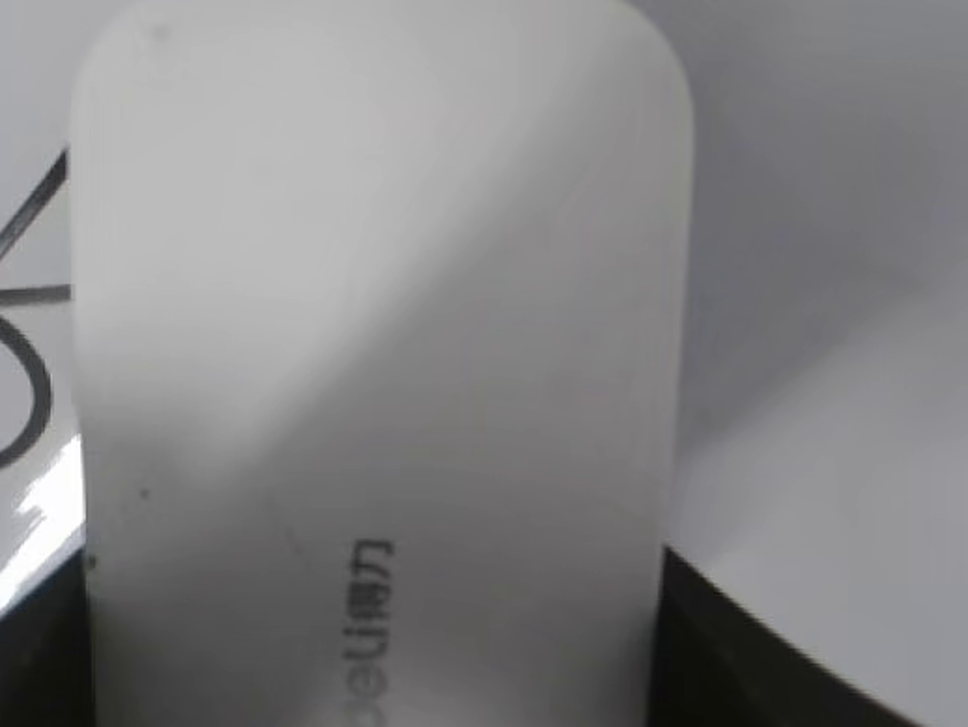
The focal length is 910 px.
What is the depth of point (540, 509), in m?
0.095
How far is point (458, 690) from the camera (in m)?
0.100
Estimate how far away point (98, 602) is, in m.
0.098
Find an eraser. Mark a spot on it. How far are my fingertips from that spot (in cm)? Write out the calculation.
Where the fingertips would meet: at (365, 591), depth ≈ 12.1 cm
Eraser: at (382, 415), depth ≈ 9.3 cm
Forward = object depth − fingertip depth = 9.3 − 12.1 = -2.8 cm
Right of the fingertips ≈ 0.2 cm
Down from the fingertips ≈ -2.4 cm
Total distance = √(forward² + right² + down²) = √((-2.8)² + 0.2² + (-2.4)²) = 3.7 cm
